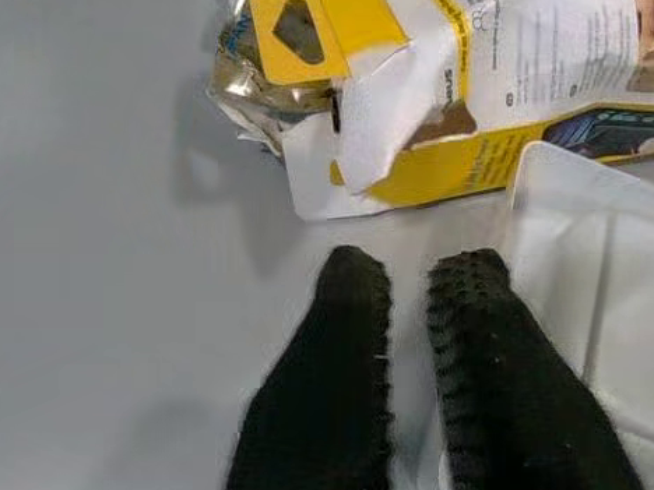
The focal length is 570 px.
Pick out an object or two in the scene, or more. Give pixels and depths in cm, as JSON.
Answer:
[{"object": "pale grey tabletop", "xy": [78, 247], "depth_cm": 17.1}]

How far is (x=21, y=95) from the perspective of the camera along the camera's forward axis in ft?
0.634

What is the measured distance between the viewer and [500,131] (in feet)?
0.492

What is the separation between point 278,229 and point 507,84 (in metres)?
0.079

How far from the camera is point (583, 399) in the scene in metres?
0.064

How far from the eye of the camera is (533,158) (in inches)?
6.07

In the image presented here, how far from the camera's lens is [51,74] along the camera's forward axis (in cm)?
19.8

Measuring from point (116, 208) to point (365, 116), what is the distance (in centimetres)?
8.8

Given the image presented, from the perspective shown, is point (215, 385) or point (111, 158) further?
point (111, 158)

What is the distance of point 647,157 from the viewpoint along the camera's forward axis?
0.189 meters

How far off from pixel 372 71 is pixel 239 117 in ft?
0.173

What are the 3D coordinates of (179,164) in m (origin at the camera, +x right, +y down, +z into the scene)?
(-0.047, -0.026, 0.185)

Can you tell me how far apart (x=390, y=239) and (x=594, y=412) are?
114 millimetres

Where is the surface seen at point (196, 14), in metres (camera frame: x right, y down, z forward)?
(-0.049, -0.087, 0.214)

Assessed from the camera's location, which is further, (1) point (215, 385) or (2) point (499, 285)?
(1) point (215, 385)

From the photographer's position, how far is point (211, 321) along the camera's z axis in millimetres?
162

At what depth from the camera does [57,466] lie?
0.145 meters

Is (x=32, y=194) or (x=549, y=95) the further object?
(x=32, y=194)
